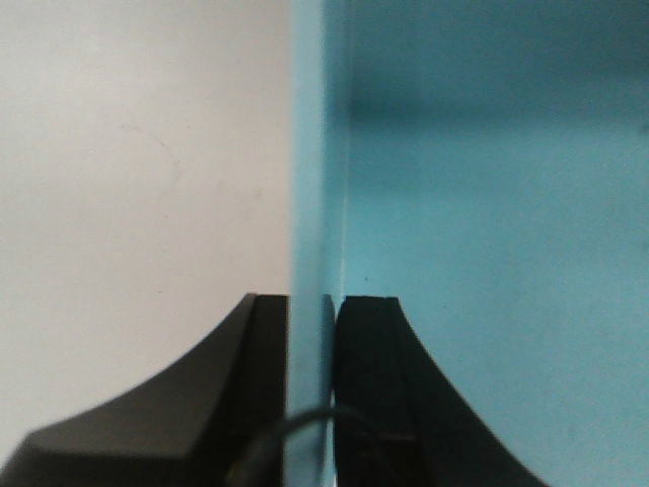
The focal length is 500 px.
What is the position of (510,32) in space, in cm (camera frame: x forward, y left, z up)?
(18.9, -7.4, 7.1)

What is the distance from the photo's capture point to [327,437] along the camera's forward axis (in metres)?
0.09

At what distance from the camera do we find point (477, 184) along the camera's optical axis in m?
0.20

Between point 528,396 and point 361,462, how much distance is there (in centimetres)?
15.2

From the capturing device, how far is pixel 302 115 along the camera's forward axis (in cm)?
19.5

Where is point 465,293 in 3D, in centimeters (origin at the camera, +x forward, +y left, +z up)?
(20.2, -6.2, -2.9)

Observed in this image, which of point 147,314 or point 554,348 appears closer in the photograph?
point 554,348

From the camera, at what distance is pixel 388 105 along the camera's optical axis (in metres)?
0.20

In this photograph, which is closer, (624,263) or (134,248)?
(624,263)

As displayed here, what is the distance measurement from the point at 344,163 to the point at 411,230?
0.04 m

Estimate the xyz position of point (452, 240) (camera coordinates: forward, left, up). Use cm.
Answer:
(20.1, -5.6, -0.8)

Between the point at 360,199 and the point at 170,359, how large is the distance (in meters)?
0.13

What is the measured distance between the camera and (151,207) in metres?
0.26

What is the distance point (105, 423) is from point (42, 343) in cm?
22.4

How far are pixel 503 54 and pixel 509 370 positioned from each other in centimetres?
12.3

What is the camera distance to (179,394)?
0.07m

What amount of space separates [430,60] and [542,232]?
0.08m

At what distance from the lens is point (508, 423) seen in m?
0.20

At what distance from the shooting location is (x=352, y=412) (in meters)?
0.07

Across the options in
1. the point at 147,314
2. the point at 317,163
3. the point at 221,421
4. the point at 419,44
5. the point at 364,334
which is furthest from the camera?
the point at 147,314

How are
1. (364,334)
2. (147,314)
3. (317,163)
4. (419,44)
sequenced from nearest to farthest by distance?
(364,334)
(317,163)
(419,44)
(147,314)

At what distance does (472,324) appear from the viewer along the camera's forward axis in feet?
0.66

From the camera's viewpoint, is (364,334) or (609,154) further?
(609,154)
